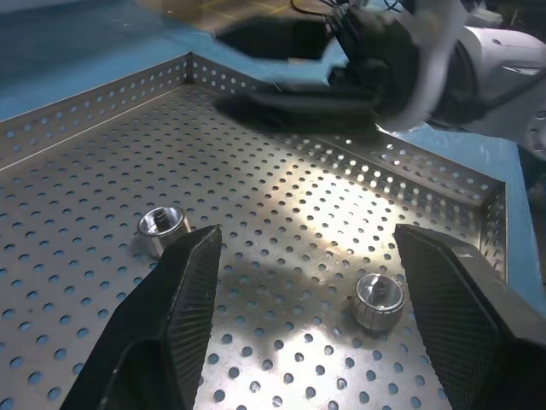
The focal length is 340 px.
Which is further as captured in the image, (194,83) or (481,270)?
(194,83)

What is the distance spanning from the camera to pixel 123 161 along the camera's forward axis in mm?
320

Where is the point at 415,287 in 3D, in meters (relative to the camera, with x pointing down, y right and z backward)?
(0.022, 0.039, -0.090)

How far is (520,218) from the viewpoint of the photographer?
1.093 feet

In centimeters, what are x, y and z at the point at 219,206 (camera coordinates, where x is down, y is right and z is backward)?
(-0.1, -4.5, -29.4)

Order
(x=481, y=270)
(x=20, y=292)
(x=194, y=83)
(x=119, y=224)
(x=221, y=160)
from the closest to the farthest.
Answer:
(x=481, y=270) < (x=20, y=292) < (x=119, y=224) < (x=221, y=160) < (x=194, y=83)

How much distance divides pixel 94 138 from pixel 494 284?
365 mm

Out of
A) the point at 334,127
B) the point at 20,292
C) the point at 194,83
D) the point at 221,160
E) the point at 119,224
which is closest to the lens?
the point at 334,127

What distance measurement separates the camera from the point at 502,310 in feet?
0.198

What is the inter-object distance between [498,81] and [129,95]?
352 mm

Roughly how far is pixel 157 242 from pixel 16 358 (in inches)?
3.91

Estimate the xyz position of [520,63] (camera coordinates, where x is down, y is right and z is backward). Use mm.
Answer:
(-82, 142, -185)

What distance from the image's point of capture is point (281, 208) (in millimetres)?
299

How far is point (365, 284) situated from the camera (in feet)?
0.740

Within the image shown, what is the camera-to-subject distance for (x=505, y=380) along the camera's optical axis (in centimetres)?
5.9

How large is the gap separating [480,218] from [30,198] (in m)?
0.406

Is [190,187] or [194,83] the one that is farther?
[194,83]

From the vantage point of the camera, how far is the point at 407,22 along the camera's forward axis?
174 millimetres

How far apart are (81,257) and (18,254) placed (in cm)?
4.2

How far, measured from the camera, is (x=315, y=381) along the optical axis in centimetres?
19.7

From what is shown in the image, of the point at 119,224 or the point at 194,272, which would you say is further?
the point at 119,224

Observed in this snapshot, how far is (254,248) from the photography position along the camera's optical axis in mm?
263

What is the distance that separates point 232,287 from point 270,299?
2.8 cm
